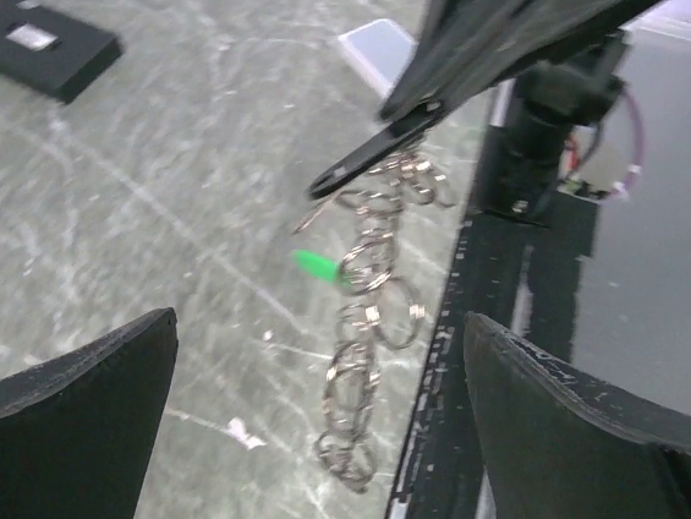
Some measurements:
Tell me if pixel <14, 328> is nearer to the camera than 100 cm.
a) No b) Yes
b
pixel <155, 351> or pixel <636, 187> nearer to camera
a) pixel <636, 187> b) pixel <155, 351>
b
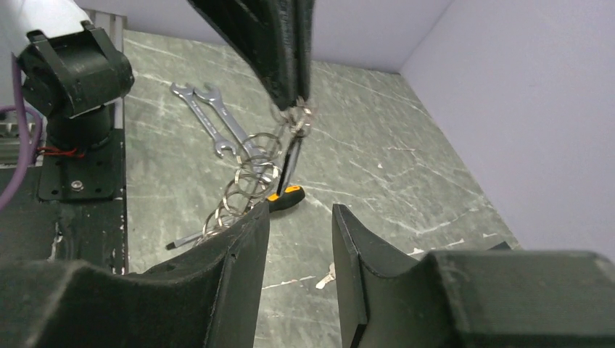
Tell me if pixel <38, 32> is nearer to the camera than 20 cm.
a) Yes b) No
b
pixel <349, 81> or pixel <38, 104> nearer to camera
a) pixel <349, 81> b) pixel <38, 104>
b
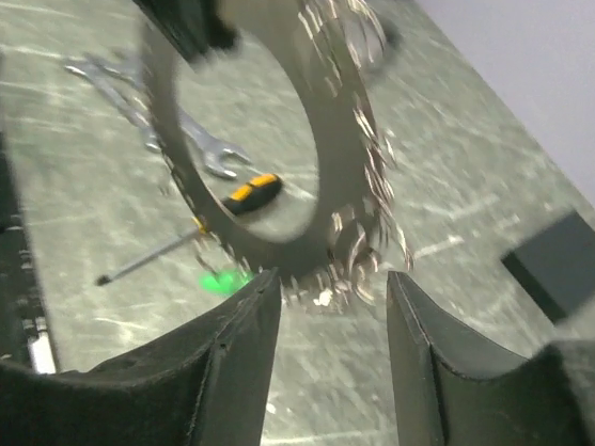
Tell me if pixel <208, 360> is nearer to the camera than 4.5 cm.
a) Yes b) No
b
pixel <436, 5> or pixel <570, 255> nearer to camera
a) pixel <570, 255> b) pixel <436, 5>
a
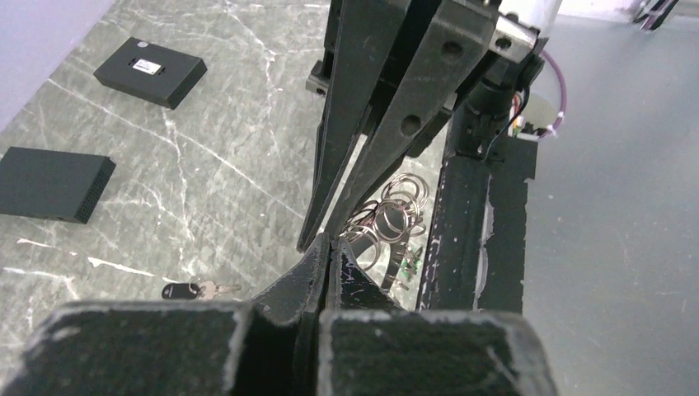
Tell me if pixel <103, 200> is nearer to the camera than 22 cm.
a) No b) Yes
a
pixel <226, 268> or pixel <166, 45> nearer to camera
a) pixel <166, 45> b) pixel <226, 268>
b
